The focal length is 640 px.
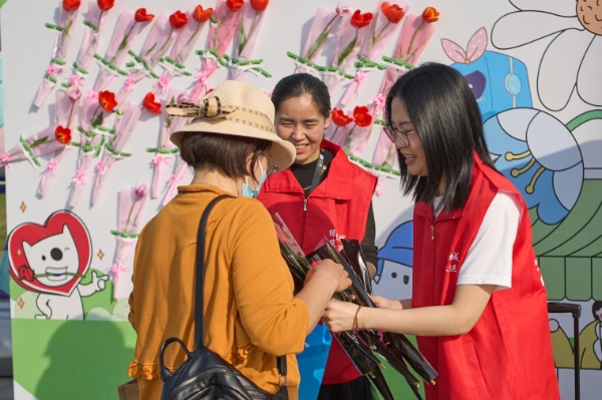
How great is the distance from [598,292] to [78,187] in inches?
120

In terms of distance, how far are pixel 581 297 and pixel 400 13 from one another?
5.95 ft

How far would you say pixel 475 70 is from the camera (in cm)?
351

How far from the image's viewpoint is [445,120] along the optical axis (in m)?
1.96

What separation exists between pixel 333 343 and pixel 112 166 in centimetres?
195

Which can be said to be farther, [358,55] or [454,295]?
[358,55]

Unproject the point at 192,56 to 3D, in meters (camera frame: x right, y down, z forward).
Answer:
(-0.65, -0.86, 3.86)

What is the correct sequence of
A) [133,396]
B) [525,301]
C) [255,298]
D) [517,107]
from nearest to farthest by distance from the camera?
[255,298]
[525,301]
[133,396]
[517,107]

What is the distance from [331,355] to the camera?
2.76 m

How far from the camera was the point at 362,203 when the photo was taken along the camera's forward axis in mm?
2869

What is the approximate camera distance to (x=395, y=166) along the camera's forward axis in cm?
367

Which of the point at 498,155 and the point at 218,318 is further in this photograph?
the point at 498,155

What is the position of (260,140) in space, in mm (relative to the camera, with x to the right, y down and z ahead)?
(-118, -172, 1875)

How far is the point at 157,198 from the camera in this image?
3.93 metres

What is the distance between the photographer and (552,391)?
200 centimetres

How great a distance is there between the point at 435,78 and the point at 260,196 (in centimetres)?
117

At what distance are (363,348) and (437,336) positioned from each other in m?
0.29

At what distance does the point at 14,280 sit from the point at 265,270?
2.99 meters

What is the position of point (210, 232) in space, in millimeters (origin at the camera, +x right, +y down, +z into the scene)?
(-238, 84, 1689)

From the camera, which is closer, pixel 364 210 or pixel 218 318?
pixel 218 318

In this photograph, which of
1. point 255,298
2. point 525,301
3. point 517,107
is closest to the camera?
point 255,298

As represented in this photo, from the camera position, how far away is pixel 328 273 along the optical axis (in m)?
1.95

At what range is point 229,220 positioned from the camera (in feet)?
5.54
